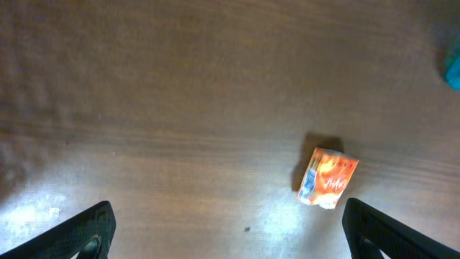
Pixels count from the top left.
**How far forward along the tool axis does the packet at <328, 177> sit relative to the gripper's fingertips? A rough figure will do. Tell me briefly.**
About 0.16 m, forward only.

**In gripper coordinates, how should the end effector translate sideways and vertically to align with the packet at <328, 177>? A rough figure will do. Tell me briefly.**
Go 0.12 m right and 0.11 m down.

